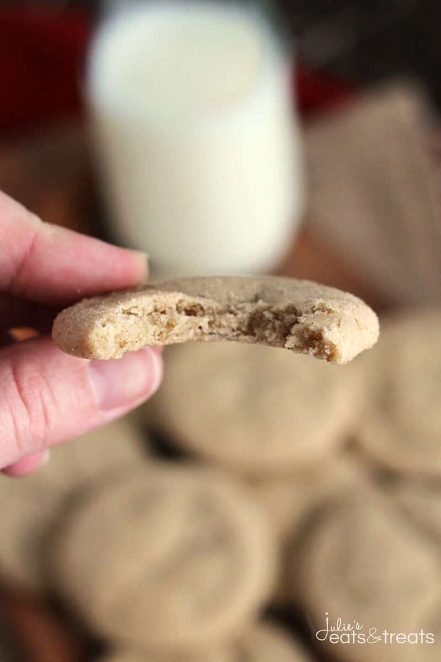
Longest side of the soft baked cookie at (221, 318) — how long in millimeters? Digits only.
68
